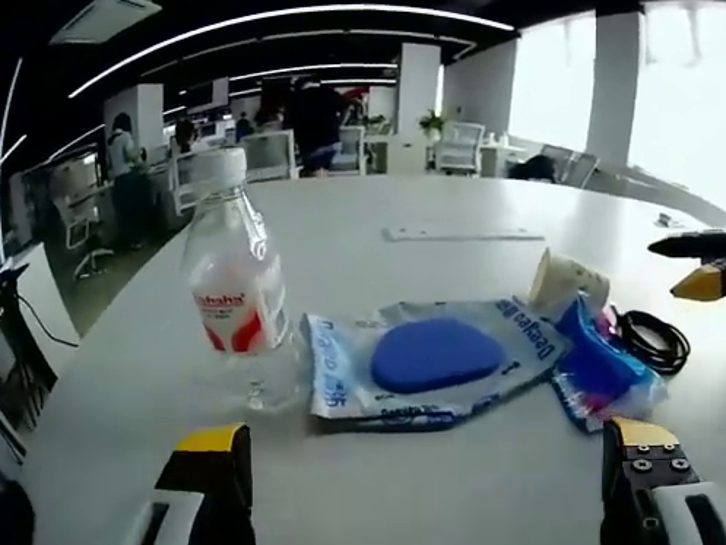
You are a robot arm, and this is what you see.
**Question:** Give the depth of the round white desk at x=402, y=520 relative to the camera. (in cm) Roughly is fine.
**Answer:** 13cm

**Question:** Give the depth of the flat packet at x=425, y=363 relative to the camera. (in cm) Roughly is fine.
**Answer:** 23cm

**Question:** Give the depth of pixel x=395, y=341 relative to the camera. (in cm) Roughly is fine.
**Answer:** 26cm

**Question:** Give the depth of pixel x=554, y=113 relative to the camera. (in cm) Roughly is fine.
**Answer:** 284cm

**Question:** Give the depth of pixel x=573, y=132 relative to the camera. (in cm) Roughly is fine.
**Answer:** 261cm

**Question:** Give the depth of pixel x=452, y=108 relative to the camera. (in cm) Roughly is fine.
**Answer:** 539cm

